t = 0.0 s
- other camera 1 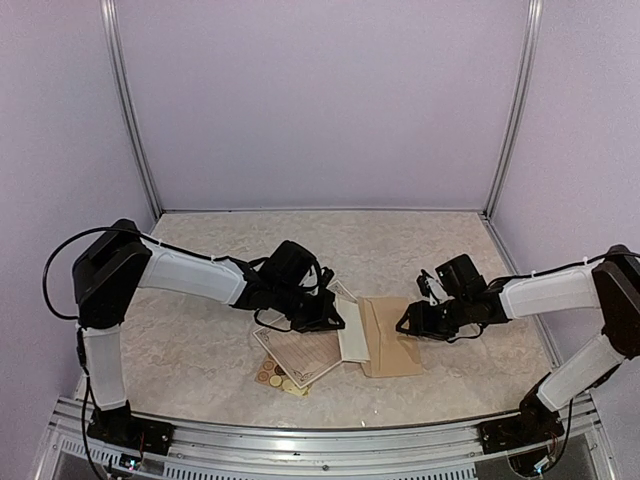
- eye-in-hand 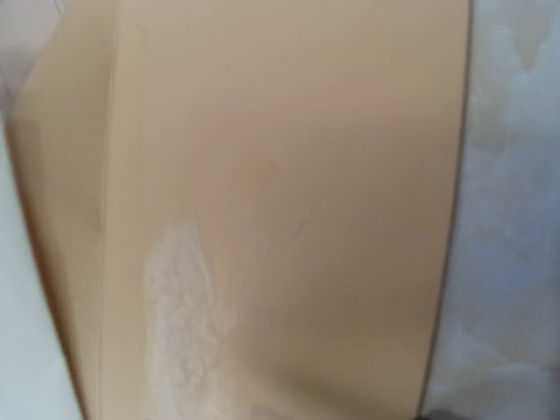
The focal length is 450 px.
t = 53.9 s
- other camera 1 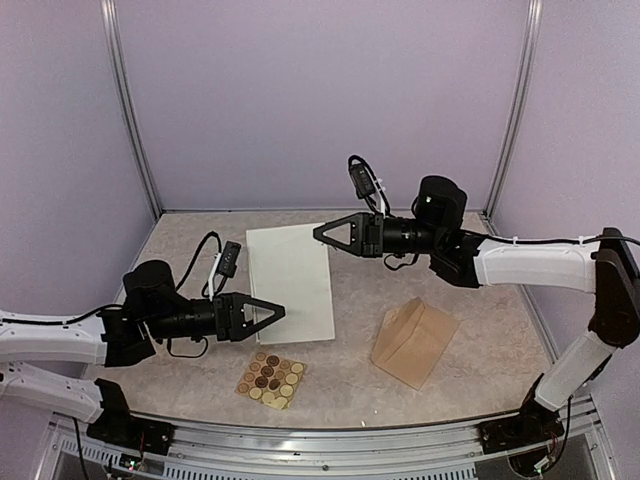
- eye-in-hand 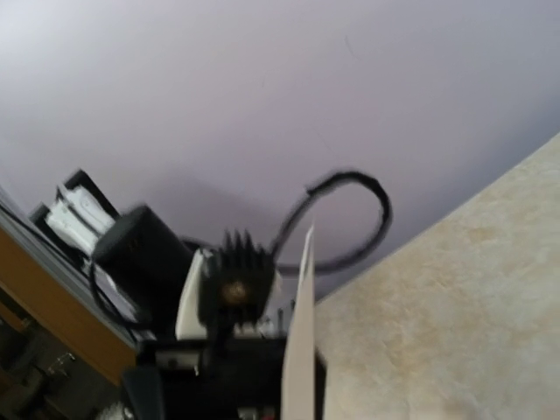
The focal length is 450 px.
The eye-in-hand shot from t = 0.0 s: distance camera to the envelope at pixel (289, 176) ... 11.2 cm
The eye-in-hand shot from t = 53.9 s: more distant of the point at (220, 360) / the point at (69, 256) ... The point at (69, 256)
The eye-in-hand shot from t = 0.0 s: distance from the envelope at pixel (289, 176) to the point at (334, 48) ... 3.3 cm
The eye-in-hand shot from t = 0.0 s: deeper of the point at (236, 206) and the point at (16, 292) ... The point at (16, 292)
